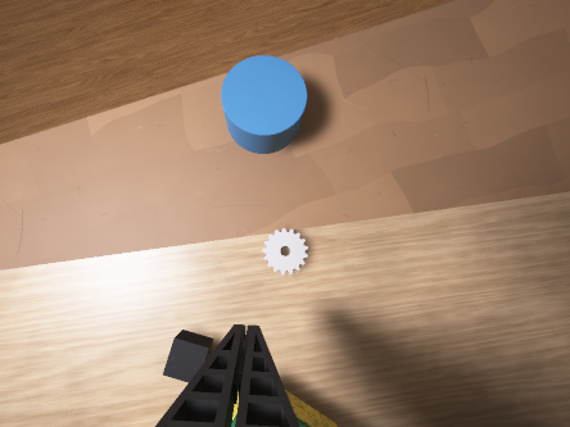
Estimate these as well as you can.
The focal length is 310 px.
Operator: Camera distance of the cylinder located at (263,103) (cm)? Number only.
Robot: 21.0
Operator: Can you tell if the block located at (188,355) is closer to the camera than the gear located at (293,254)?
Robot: yes
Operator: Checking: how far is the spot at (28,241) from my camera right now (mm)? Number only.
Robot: 218
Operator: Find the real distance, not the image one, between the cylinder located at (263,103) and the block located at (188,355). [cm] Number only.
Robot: 17.5
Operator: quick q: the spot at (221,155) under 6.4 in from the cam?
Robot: no
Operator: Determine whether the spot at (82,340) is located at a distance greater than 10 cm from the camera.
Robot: yes
